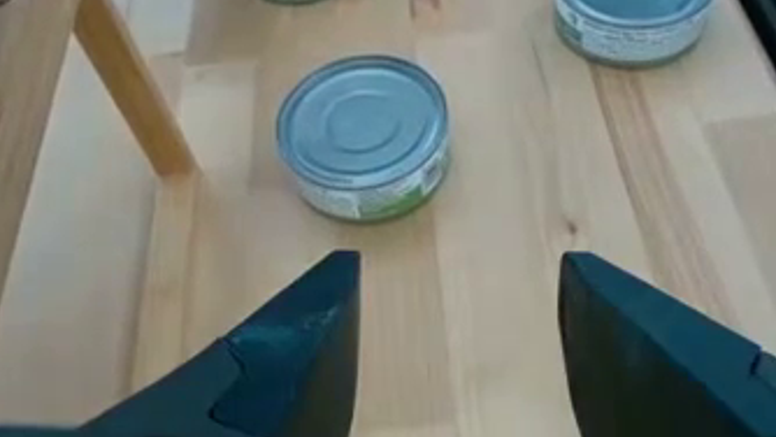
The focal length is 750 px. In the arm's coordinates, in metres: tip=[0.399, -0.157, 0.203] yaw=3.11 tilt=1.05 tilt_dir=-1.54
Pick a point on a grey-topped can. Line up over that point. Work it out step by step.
Grey-topped can: at (361, 138)
Where the gripper would land: below the picture
Offset right in the picture ≈ -0.039 m
Offset up in the picture ≈ 0.185 m
Picture right, in the arm's axes = (cos(yaw), sin(yaw)) = (cos(3.11), sin(3.11)) = (-1.000, 0.032)
Picture up, in the arm's axes = (-sin(yaw), cos(yaw)) = (-0.032, -1.000)
Move = offset right × picture right + offset up × picture up = -0.039 × (-1.000, 0.032) + 0.185 × (-0.032, -1.000) = (0.033, -0.186) m
New position = tip + move = (0.399, -0.157) + (0.033, -0.186) = (0.432, -0.343) m
Length of the move = √(0.033² + (-0.186)²) = 0.189 m
Lined up before the move (within 0.02 m)? 0.189 ≥ 0.02, so no
